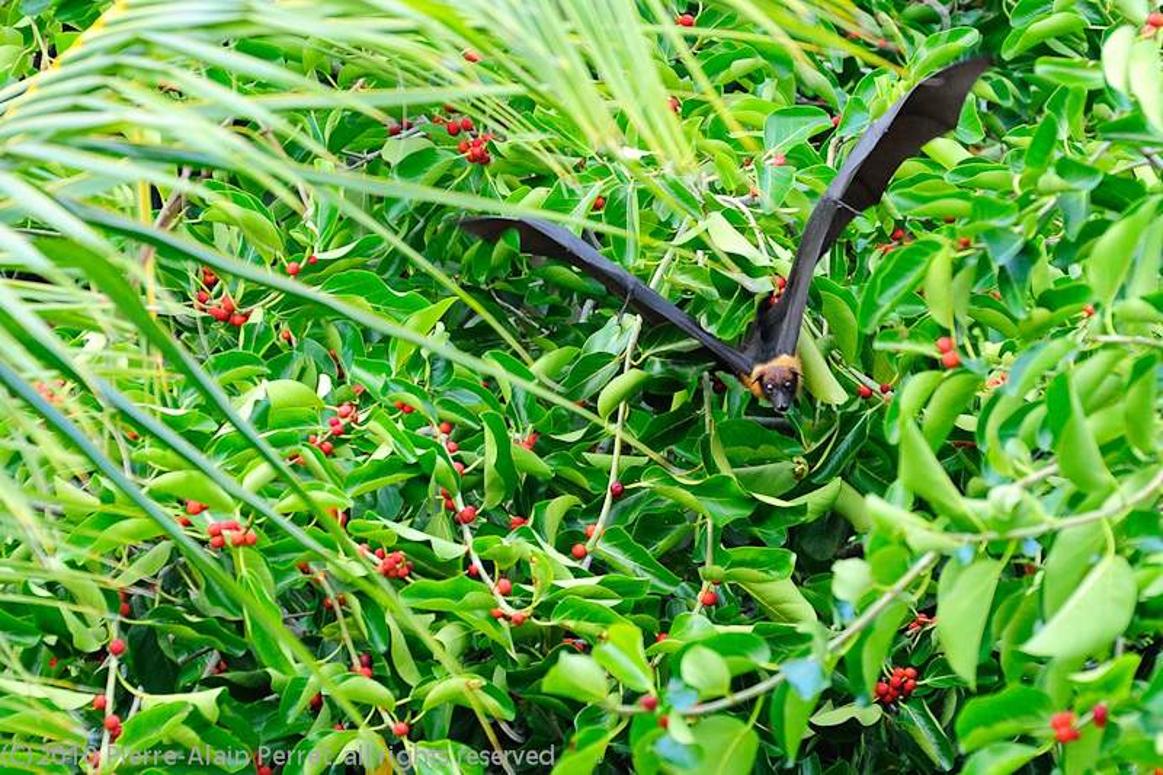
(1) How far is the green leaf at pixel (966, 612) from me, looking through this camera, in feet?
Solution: 5.6
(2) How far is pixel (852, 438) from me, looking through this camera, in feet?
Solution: 8.3
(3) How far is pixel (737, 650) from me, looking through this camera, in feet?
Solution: 6.2
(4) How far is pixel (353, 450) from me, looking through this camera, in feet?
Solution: 8.4
